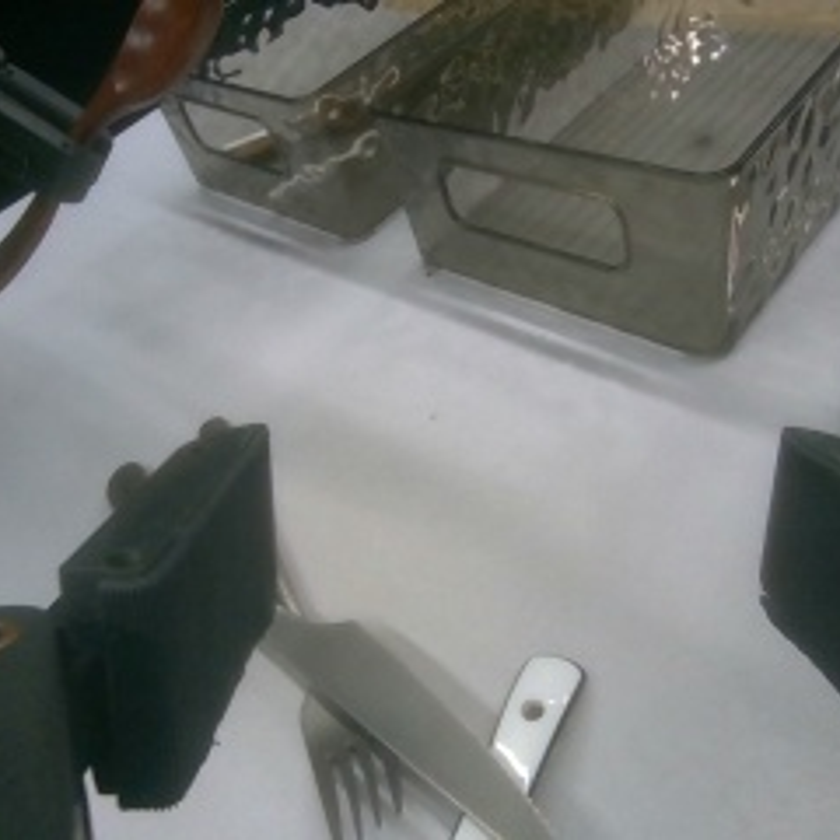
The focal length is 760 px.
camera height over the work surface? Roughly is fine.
about 21 cm
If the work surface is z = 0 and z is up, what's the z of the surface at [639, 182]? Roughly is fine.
about 7 cm
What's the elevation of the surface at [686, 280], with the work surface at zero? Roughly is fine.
about 4 cm
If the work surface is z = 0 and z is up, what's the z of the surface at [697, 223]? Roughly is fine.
about 6 cm
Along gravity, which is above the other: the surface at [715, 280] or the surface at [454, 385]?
the surface at [715, 280]
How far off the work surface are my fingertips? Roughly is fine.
about 12 cm
